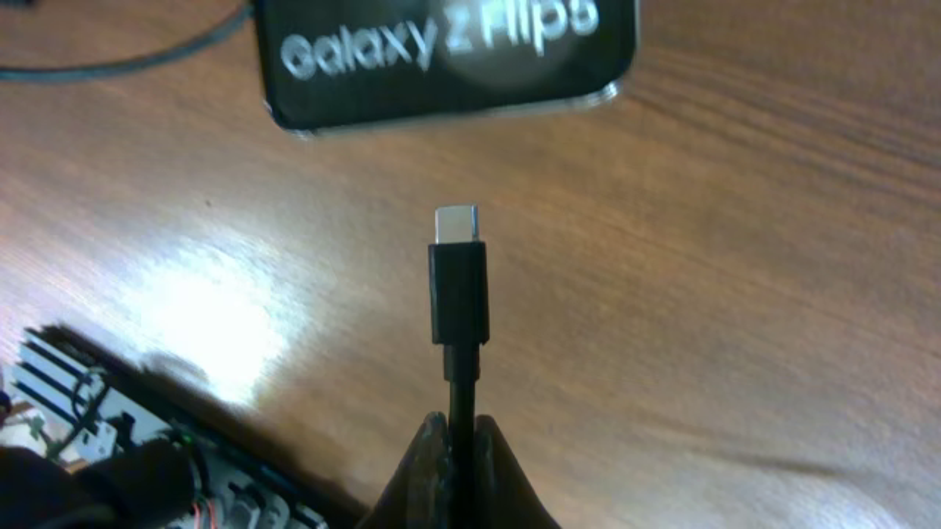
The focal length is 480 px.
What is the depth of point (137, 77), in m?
0.398
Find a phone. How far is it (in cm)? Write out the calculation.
Location: (371, 60)
Edge pixels: (262, 66), (628, 66)
Span in pixels = 628 − 262 = 366 px
True span ≈ 6.8 cm
Depth = focal length × true span / span in pixels = 480 × 6.8 / 366 = 8.9 cm
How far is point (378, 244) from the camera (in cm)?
33.5
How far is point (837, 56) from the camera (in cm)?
25.3
